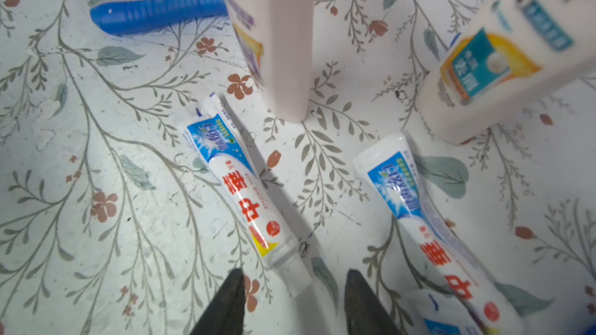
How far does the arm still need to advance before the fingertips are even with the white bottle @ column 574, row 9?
0.9 cm
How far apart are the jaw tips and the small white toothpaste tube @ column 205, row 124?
9.0 cm
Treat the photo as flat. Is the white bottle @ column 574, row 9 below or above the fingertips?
above
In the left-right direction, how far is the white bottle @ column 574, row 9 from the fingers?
7.0 cm right
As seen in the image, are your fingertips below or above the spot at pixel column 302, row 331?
above
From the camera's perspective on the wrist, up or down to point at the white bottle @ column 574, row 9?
up
